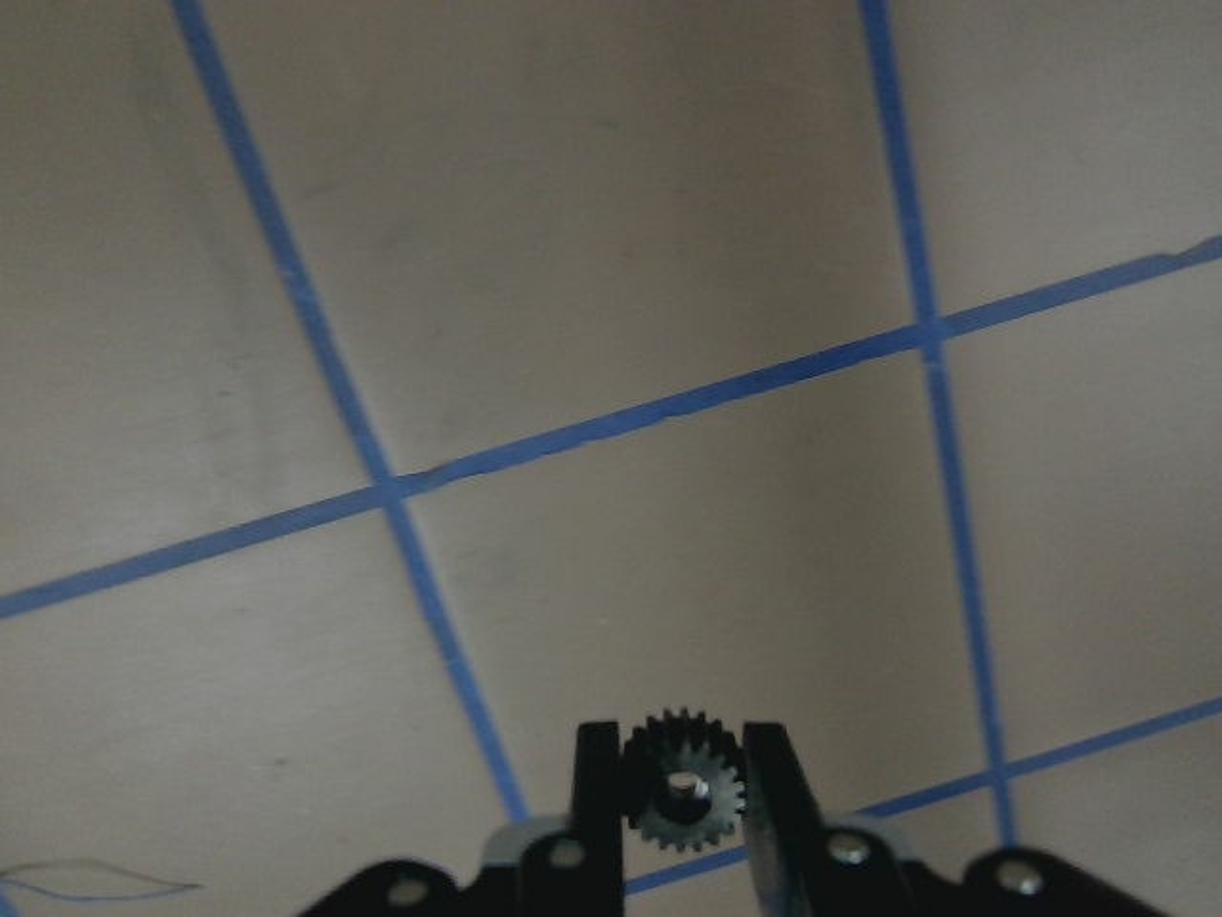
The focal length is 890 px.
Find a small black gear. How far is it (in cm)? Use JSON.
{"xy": [684, 803], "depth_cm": 15.0}
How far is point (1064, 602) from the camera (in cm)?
42.0
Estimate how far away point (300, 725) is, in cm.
39.8
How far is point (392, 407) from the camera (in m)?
0.357
